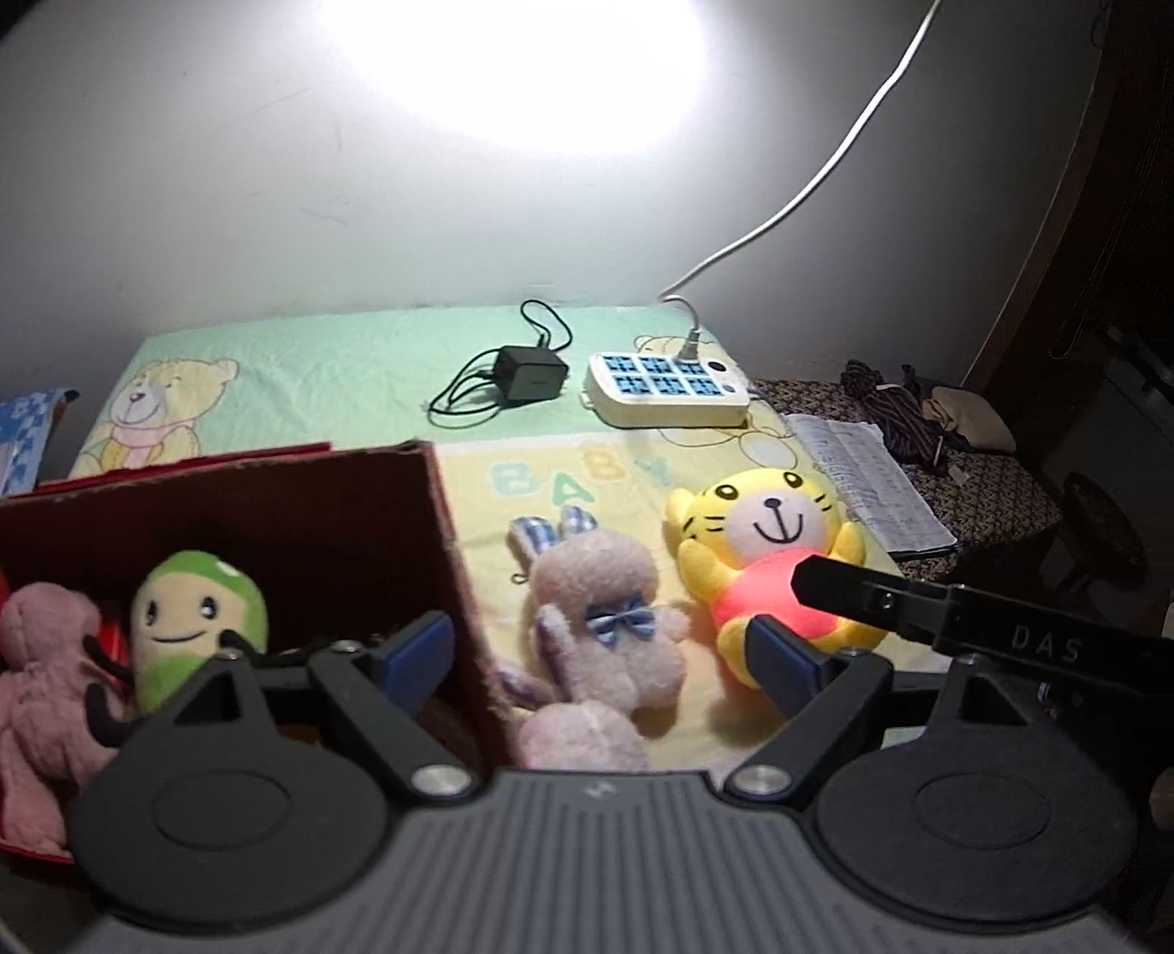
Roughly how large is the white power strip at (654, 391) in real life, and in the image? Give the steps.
True size ≈ 17.3 cm
Opposite edges: (584, 388), (748, 396)
Apparent size = √((748 − 584)² + (396 − 388)²) = 164 px
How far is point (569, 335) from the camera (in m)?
0.647
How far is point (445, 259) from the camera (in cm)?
59.8
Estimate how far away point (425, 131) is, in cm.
47.8
